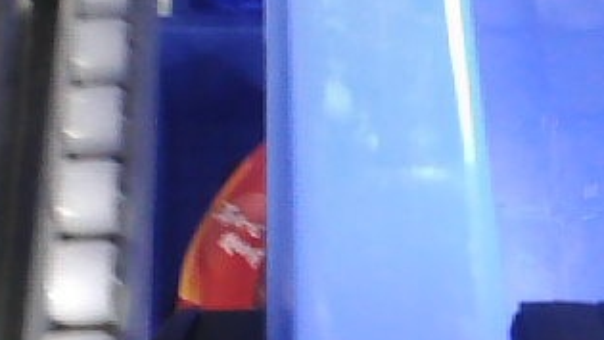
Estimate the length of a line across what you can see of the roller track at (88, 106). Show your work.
Physical span ~ 4.3 cm
Endpoints: (54, 103), (151, 114)
Span in the image = sqrt((151 - 54)**2 + (114 - 103)**2) = 98 px
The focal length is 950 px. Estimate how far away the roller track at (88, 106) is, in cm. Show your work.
Distance = focal length * physical span / span in the image = 950 * 4.3 / 98 = 41.7 cm
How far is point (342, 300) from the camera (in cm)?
8.6
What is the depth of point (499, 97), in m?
0.304
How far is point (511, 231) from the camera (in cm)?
28.5
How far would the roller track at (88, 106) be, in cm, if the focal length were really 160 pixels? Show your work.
Distance = focal length * physical span / span in the image = 160 * 4.3 / 98 = 7.0 cm
